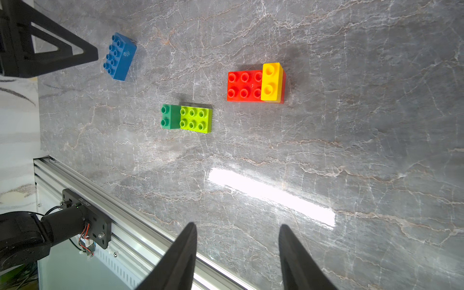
Give me the width of the dark-green brick located at [170, 117], please.
Answer:
1.0in
Tell which is farther away: the yellow brick located at [270, 81] or the lime-green brick located at [195, 119].
Answer:
the lime-green brick
The dark-green brick located at [170, 117] or the red brick located at [243, 85], which one's closer?
Answer:
the red brick
